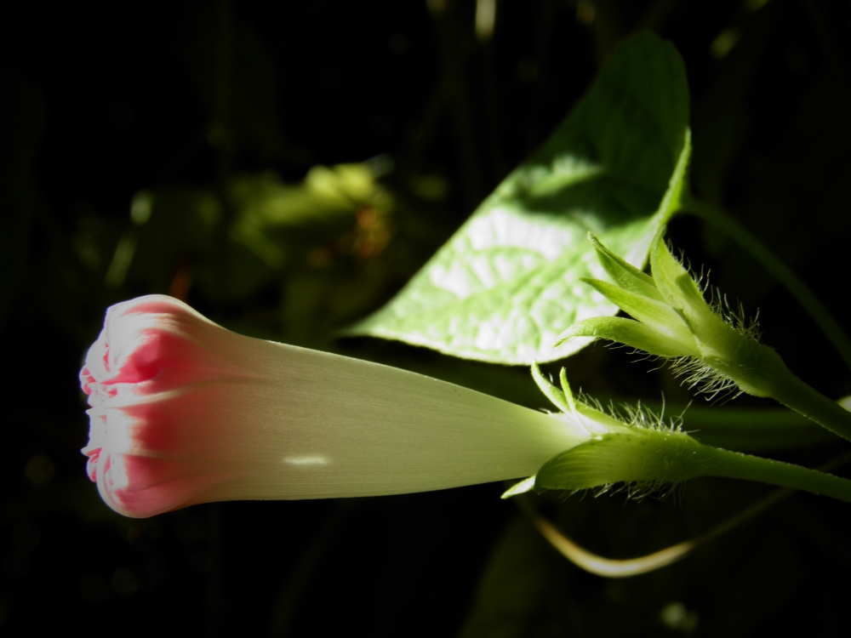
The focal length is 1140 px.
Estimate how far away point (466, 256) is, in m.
0.136
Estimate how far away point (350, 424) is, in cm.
9.9
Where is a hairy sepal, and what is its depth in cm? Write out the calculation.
Pixel: (626, 462)
Edges: (536, 474), (710, 452)
Apparent size = √((710 − 536)² + (474 − 452)²) = 175 px
Physical size ≈ 1.5 cm
Distance = focal length × physical size ÷ apparent size = 1140 × 1.5 ÷ 175 = 9.8 cm
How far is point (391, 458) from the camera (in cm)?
10.0
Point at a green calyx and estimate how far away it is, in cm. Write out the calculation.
Pixel: (676, 324)
Edges: (583, 280), (772, 389)
Apparent size = √((772 − 583)² + (389 − 280)²) = 218 px
Physical size ≈ 1.9 cm
Distance = focal length × physical size ÷ apparent size = 1140 × 1.9 ÷ 218 = 9.9 cm
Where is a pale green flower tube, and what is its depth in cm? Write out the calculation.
Pixel: (284, 418)
Edges: (84, 389), (603, 427)
Apparent size = √((603 − 84)² + (427 − 389)²) = 520 px
Physical size ≈ 4.4 cm
Distance = focal length × physical size ÷ apparent size = 1140 × 4.4 ÷ 520 = 9.6 cm
